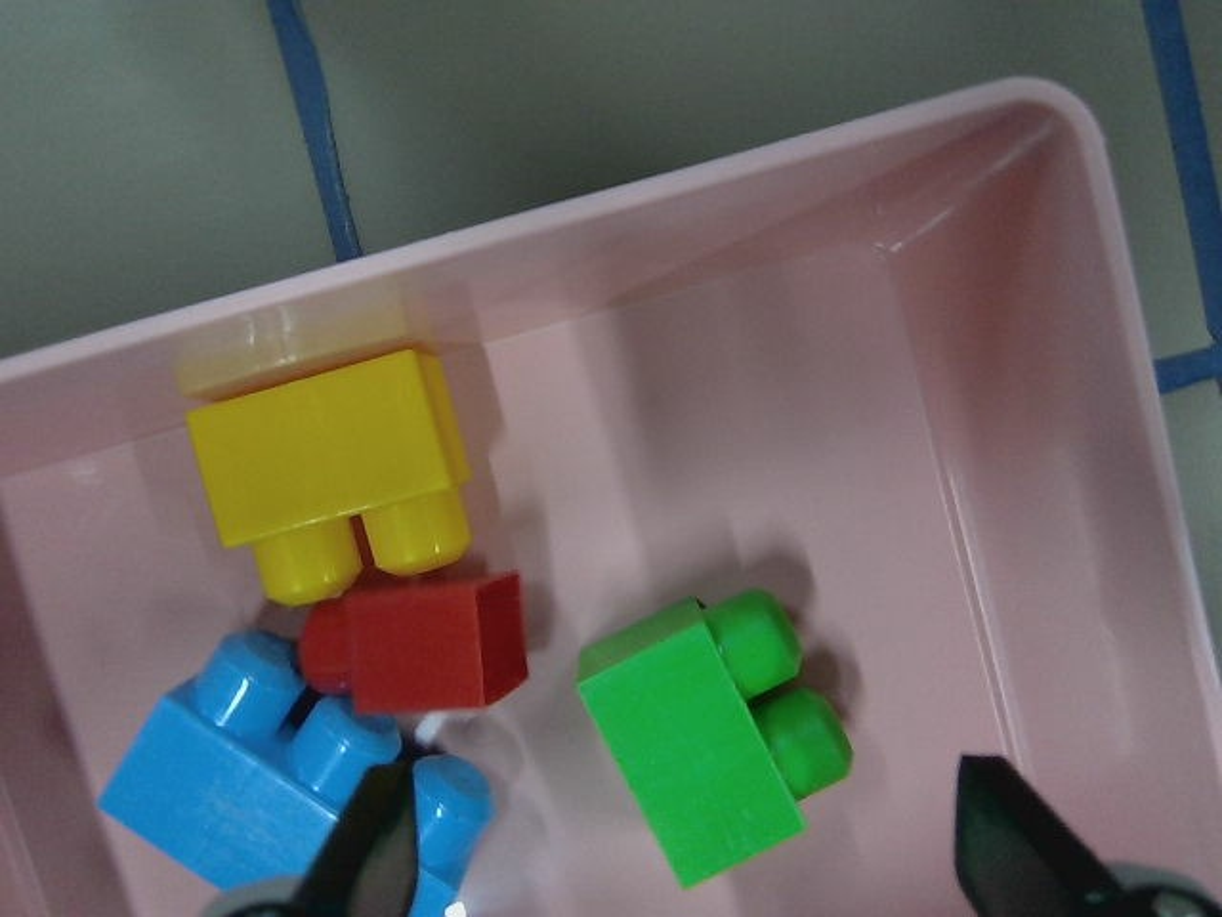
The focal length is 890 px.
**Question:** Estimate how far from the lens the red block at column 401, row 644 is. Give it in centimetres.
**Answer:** Approx. 23.6 cm

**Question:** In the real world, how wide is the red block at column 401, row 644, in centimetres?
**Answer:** Approx. 3.5 cm

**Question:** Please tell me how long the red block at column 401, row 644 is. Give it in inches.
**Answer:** Approx. 2.5 in

